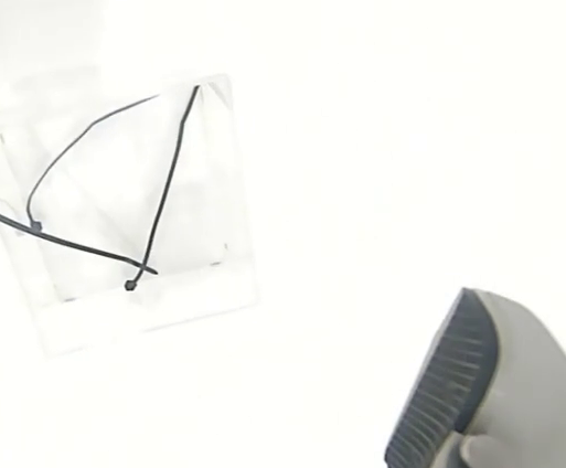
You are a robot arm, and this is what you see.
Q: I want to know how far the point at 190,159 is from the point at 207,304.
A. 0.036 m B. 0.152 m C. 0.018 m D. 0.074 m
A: D
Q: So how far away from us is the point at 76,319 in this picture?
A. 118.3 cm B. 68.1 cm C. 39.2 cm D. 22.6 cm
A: D
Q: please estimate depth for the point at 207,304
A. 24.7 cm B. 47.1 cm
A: A
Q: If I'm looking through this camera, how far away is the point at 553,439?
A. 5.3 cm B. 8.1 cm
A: B
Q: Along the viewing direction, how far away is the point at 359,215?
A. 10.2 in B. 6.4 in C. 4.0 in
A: A
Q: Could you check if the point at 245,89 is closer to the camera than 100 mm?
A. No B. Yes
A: A
